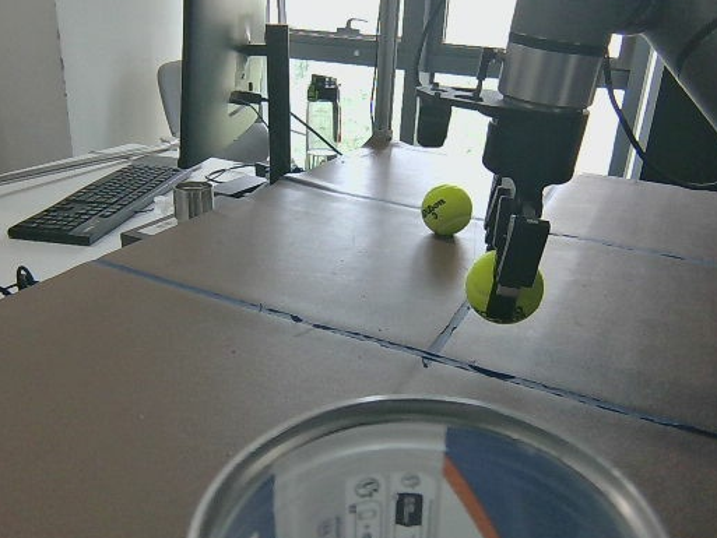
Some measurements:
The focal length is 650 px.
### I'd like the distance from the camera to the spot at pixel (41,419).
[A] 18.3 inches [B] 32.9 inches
[A] 18.3 inches

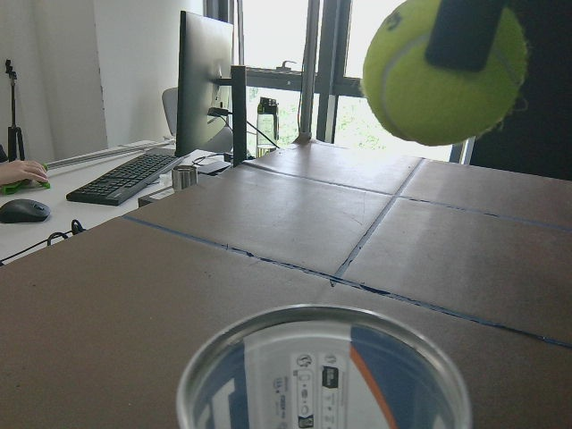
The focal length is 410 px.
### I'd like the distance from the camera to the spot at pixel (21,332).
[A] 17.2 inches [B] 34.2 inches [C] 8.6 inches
[A] 17.2 inches

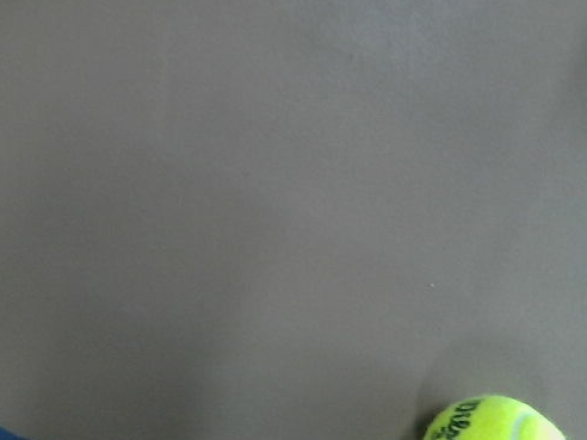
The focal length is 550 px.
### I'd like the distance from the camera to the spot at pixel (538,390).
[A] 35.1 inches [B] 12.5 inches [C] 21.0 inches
[B] 12.5 inches

